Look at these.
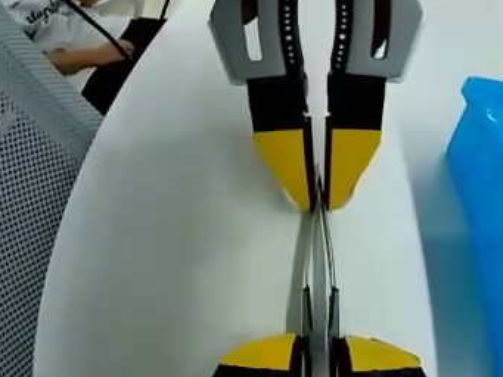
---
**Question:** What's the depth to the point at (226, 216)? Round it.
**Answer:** 0.16 m

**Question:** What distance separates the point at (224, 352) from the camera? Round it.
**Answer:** 0.12 m

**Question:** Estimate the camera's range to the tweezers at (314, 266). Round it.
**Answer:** 0.14 m

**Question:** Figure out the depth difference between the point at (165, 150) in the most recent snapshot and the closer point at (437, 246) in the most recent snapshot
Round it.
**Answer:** 0.06 m

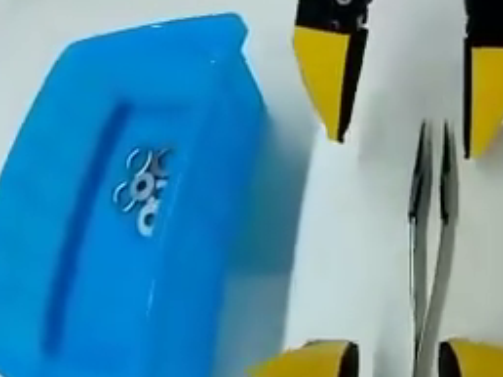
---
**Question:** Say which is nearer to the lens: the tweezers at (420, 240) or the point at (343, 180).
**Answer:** the tweezers at (420, 240)

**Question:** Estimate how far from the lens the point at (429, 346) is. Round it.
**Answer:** 0.13 m

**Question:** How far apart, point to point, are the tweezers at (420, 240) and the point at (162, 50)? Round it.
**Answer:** 0.15 m

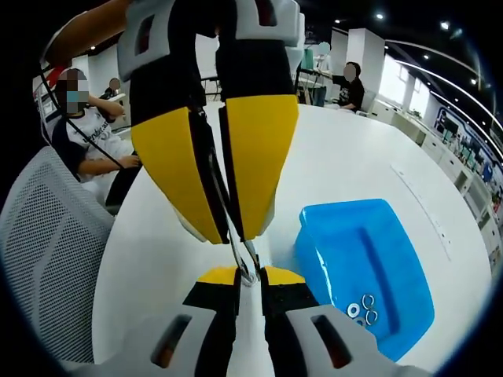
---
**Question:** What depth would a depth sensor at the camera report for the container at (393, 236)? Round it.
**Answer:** 0.13 m

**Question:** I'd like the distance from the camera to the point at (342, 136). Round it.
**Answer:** 0.41 m

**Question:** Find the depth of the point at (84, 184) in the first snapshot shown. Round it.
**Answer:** 0.19 m

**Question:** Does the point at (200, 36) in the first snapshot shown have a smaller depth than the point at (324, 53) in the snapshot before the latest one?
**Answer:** no

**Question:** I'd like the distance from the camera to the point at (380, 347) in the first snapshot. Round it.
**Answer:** 0.09 m

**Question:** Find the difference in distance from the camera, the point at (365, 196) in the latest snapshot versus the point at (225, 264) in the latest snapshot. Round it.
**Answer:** 0.08 m

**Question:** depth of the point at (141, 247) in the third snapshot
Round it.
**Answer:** 0.15 m

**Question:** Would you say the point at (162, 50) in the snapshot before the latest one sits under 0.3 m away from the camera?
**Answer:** yes

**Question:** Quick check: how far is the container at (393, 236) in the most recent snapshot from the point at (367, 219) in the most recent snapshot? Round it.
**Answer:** 0.04 m

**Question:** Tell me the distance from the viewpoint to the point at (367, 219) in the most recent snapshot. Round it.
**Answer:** 0.17 m

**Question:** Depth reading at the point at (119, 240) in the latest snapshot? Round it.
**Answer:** 0.15 m

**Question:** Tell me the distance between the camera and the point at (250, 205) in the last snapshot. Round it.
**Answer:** 0.05 m

